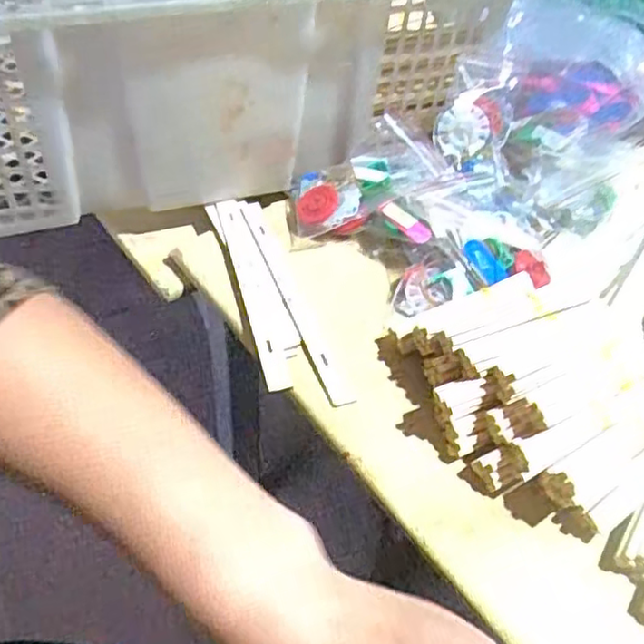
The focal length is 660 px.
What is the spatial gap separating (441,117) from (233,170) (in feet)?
0.559

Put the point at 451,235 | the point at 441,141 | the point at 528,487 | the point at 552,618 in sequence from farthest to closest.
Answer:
1. the point at 441,141
2. the point at 451,235
3. the point at 528,487
4. the point at 552,618

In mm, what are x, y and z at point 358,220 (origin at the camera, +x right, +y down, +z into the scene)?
(28, -77, 503)

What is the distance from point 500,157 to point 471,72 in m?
0.074

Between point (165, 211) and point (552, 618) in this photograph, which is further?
point (165, 211)

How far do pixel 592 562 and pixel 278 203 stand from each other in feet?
1.132

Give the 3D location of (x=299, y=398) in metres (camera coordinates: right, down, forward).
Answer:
(-0.014, 0.047, 0.409)

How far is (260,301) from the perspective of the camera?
458mm

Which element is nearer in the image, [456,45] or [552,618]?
[552,618]

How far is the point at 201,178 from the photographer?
501 millimetres

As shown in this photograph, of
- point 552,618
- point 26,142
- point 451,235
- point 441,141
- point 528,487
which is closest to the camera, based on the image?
point 552,618

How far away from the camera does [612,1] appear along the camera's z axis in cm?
64.9

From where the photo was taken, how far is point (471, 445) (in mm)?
384

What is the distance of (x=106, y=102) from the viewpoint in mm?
428

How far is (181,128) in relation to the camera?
1.520ft

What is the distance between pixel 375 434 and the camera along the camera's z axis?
39.9 centimetres

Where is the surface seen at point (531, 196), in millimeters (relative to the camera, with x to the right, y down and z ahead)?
(161, -96, 508)

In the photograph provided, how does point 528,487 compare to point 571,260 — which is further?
point 571,260

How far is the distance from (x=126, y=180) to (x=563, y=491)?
14.12 inches

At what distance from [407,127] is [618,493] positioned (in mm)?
325

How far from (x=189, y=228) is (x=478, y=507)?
30.7 centimetres

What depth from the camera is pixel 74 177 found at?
46.8 centimetres

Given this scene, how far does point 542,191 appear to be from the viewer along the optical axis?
0.506 meters
